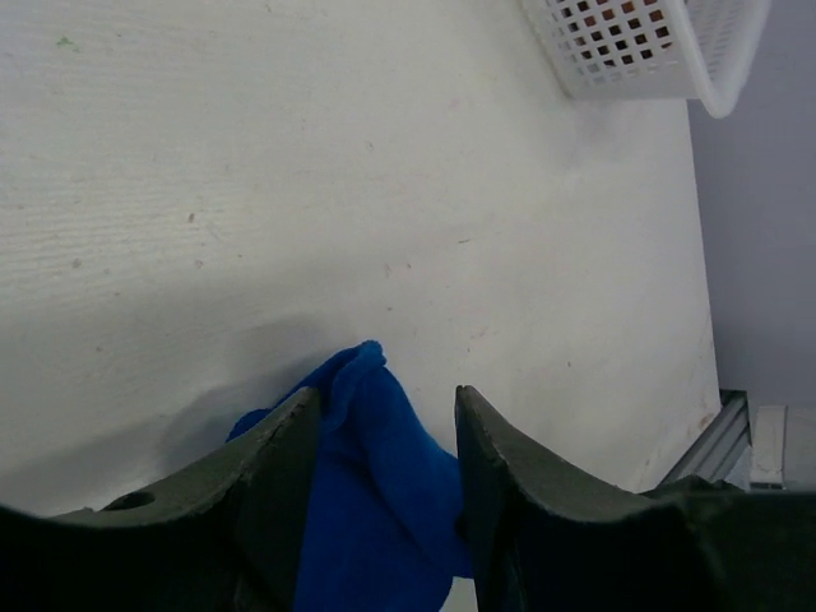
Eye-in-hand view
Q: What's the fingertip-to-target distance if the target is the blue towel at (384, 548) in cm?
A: 12.5 centimetres.
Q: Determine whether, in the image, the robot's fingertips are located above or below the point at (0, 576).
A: Above.
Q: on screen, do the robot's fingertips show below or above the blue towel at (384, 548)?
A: Above.
